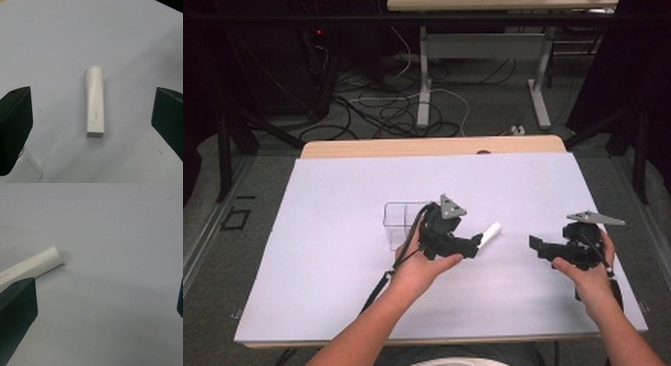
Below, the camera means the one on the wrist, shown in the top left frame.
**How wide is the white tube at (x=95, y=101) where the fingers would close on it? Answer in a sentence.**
To fit around the white tube at (x=95, y=101), the fingers should spread 2.0 cm.

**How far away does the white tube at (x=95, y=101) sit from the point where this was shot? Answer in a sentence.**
The white tube at (x=95, y=101) sits 20.4 cm from the camera.

